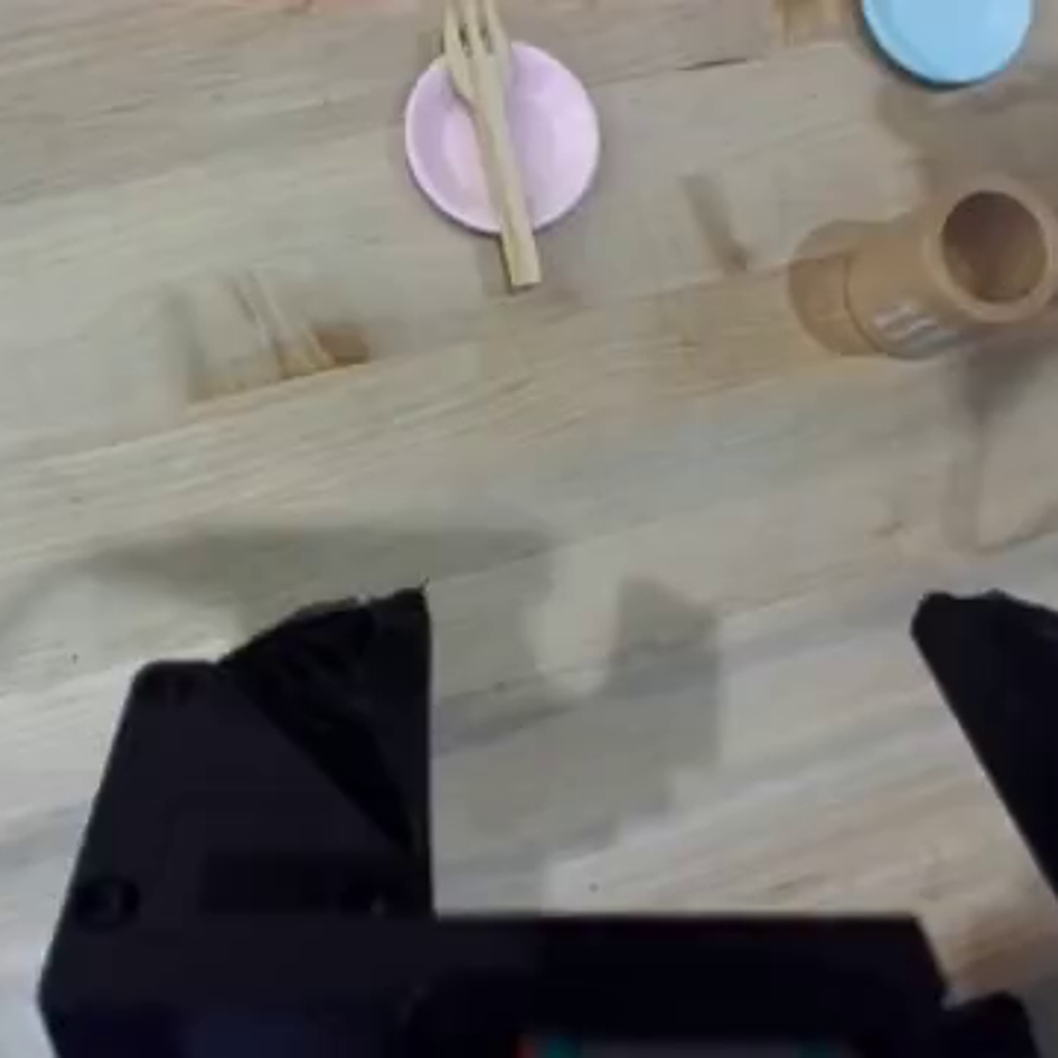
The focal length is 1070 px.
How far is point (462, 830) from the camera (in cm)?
41.9
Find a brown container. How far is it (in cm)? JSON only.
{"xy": [933, 271], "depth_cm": 40.0}
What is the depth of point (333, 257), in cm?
42.6
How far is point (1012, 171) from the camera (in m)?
0.471
